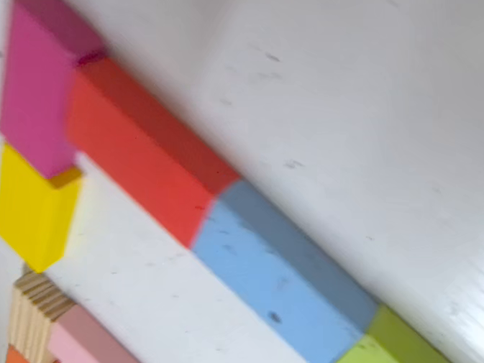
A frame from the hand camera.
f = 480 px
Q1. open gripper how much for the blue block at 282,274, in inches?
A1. Maybe 1.1 inches.

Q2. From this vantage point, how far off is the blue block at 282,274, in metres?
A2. It's about 0.147 metres away.

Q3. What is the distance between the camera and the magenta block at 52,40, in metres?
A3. About 0.147 metres.

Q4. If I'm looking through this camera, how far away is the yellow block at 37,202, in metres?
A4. 0.191 metres, roughly.

